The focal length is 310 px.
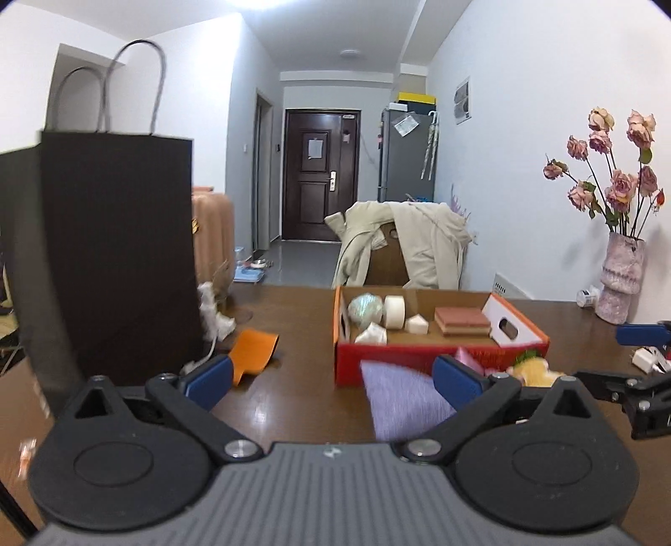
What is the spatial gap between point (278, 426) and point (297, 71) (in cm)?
483.7

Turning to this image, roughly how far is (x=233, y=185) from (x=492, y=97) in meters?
2.388

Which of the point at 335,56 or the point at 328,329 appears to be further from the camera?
the point at 335,56

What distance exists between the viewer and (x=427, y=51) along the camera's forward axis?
8.481ft

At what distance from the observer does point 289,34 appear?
8.741ft

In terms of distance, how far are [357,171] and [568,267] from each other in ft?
13.257

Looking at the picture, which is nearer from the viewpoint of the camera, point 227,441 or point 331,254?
point 227,441

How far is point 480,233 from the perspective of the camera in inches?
71.64

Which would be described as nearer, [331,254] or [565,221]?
[565,221]

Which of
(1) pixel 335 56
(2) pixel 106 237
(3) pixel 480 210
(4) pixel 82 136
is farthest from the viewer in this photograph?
(1) pixel 335 56

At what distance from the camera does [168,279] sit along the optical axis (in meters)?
0.356

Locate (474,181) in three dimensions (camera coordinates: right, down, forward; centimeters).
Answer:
(96.0, -67.9, 192.1)

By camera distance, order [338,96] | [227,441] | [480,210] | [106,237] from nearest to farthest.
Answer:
[227,441] → [106,237] → [480,210] → [338,96]

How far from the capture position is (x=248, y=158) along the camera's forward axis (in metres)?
3.195

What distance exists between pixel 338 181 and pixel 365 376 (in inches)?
183.02

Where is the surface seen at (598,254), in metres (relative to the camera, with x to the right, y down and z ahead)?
(0.873, -0.086, 0.757)

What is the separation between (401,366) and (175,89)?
3.183 metres

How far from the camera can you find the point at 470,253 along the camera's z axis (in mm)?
2002

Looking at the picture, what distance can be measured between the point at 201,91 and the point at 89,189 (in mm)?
2894

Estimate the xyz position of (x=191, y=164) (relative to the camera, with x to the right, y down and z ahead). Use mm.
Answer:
(-196, -159, 377)

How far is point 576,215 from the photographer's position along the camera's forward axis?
86.9cm

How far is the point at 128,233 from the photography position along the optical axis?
0.272 m

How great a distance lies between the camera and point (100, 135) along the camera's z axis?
210 mm
